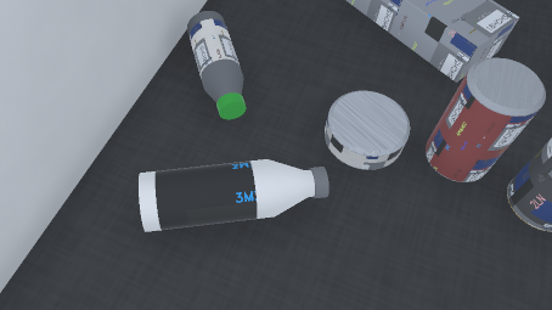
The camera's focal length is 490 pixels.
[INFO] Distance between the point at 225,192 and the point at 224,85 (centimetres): 13.8
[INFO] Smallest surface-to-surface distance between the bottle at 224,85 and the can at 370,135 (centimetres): 8.8
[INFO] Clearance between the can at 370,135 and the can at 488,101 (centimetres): 2.4
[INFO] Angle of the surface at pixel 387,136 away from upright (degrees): 90
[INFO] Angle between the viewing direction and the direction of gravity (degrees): 33
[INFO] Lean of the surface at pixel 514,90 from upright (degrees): 90
